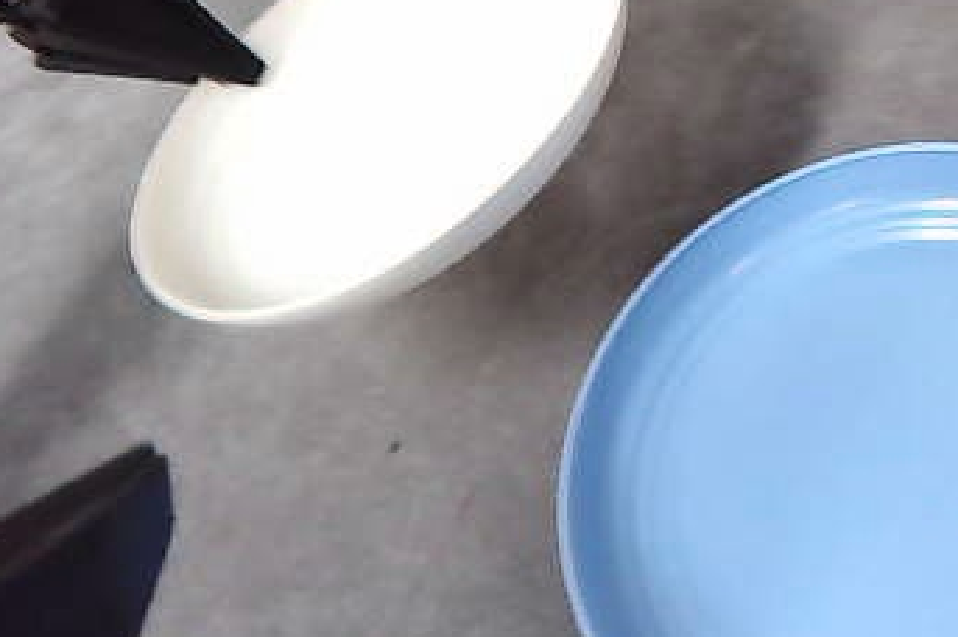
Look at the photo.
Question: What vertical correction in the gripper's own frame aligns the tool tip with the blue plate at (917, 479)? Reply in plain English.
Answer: The gripper's vertical error to the blue plate at (917, 479), expressed in its own frame, is 13.7 centimetres down.

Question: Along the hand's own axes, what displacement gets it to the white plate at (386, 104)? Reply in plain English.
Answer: In the gripper's frame, the offset from the fingertips to the white plate at (386, 104) is 9.3 centimetres left, 7.4 centimetres down and 35.2 centimetres forward.

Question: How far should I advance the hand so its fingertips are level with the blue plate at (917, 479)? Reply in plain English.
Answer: Counting only the direction the gripper points, the blue plate at (917, 479) is ahead of the jaw tips by 19.9 centimetres.

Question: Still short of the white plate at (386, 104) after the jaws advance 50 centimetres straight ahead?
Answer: no

